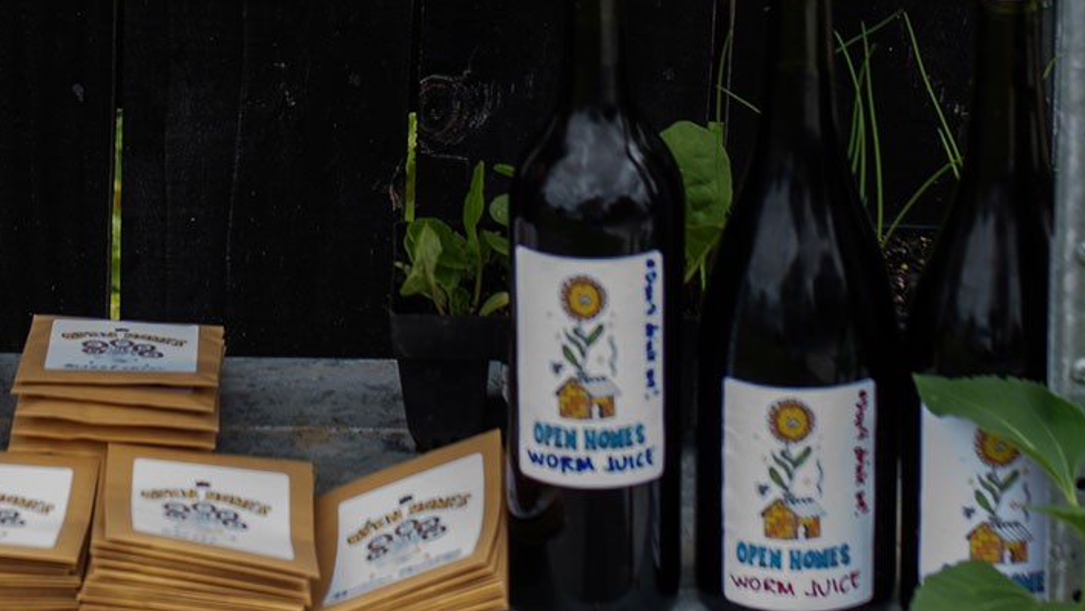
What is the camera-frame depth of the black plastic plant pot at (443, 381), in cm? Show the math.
Opposite edges: (427, 312), (427, 450)
True size parallel to the image plane ≈ 8.7 cm
Size in pixels = 450 − 312 = 138 px
Focal length ≈ 3170 px
Distance from the camera = focal length × true size / size in pixels = 3170 × 8.7 / 138 = 199.8 cm
